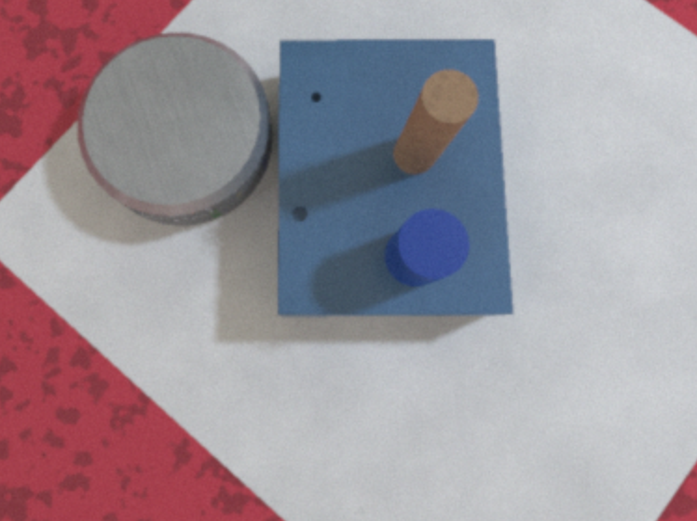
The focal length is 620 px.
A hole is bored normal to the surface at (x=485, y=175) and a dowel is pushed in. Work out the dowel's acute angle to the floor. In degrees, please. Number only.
90

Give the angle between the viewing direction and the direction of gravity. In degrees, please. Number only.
7

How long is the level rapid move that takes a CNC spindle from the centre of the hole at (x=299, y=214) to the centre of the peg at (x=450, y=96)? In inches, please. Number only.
2

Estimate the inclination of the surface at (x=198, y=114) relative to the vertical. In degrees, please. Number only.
90

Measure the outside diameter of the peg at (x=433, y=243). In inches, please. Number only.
1

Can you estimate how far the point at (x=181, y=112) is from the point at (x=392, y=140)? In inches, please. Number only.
4

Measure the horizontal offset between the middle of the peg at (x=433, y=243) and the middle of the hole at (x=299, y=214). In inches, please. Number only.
2

